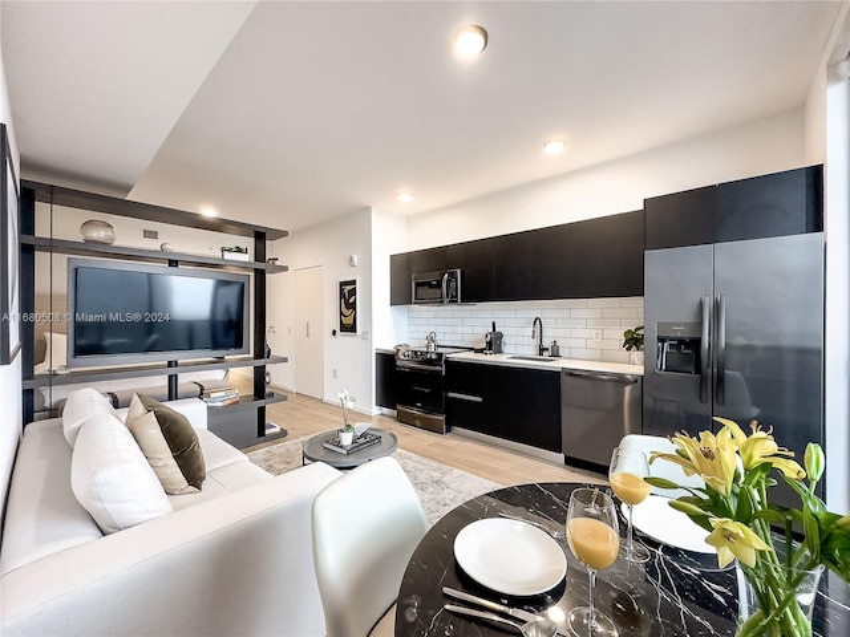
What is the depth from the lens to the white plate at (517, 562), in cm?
84.2
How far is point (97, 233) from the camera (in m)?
2.654
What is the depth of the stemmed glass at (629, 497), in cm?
87.8
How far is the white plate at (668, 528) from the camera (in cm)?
96.2
